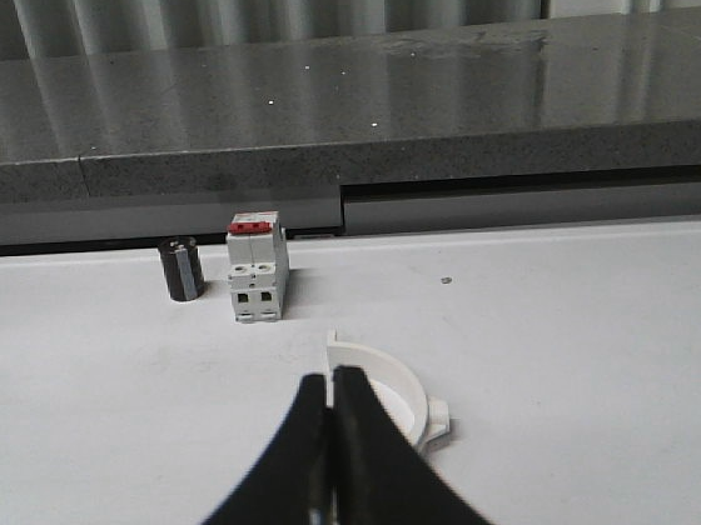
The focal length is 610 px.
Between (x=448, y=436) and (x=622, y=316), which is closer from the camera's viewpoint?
(x=448, y=436)

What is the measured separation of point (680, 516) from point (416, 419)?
5.19 inches

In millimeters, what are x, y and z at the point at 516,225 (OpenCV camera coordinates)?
(156, -35, 589)

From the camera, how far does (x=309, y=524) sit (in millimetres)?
70

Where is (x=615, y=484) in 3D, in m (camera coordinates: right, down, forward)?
(0.133, 0.112, 0.322)

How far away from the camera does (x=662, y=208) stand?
0.578 m

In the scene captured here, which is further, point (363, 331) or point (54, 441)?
point (363, 331)

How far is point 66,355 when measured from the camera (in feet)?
1.465

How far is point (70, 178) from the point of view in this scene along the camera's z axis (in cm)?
54.1

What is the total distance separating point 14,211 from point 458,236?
42.2cm

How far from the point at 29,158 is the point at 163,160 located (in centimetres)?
12.7

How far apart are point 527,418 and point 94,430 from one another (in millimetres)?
260

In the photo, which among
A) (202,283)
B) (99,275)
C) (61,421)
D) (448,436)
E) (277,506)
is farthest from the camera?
(99,275)

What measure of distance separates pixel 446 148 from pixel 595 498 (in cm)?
30.6

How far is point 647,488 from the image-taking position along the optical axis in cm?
31.9

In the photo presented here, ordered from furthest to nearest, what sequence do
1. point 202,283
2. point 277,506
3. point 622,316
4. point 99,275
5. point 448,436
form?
point 99,275
point 202,283
point 622,316
point 448,436
point 277,506

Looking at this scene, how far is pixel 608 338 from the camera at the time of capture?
1.408 ft

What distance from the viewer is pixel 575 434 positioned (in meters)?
0.354

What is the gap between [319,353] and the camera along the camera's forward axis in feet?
1.419

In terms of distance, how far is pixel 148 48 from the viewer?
1.076m

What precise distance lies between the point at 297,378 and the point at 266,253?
0.330 feet

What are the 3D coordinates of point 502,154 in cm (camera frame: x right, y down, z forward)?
(13.0, -9.2, 53.1)

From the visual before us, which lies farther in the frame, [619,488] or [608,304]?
[608,304]
